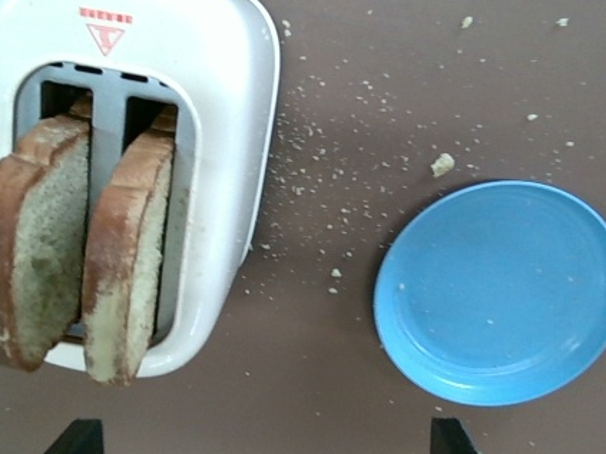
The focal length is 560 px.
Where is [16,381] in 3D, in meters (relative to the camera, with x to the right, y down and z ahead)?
(-0.264, 0.143, 0.510)

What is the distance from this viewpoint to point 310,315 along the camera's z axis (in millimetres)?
477

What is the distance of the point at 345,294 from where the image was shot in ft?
1.541

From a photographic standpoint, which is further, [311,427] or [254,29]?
[311,427]

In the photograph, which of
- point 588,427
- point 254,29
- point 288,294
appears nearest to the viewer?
point 254,29

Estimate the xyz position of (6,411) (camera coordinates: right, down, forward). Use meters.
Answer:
(-0.279, 0.174, 0.521)

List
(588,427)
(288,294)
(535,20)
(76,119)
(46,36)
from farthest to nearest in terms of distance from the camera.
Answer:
(588,427), (288,294), (535,20), (76,119), (46,36)

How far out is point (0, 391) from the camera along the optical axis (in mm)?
514

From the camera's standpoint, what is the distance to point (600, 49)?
39.9cm

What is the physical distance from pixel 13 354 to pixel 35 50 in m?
0.137

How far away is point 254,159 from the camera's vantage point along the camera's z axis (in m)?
0.334

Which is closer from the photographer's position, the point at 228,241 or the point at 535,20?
the point at 228,241

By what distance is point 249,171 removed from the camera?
326mm

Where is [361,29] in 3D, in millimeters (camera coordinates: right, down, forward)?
(43, -143, 400)

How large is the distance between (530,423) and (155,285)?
0.389 meters

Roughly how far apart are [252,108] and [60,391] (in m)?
0.368

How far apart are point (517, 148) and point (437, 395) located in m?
0.216

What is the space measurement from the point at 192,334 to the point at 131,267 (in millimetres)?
98

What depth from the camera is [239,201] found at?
301 millimetres

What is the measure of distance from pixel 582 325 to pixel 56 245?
1.340ft

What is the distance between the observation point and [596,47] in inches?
15.73

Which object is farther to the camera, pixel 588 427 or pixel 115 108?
pixel 588 427

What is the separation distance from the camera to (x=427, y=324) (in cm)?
47.2
